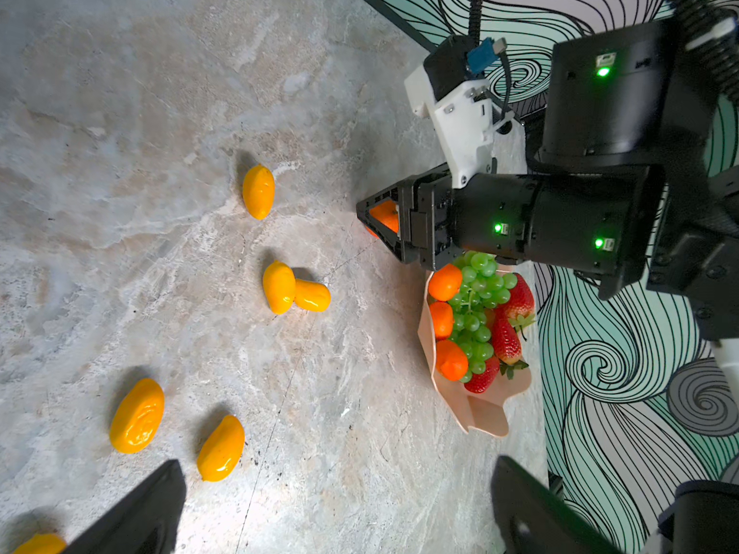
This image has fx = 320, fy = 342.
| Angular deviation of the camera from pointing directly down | 46° |
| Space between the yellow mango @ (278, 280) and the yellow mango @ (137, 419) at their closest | 9 cm |
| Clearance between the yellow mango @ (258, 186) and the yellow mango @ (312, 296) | 5 cm |
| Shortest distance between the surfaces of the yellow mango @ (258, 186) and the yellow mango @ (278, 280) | 3 cm |
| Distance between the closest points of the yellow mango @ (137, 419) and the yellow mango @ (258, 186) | 13 cm |
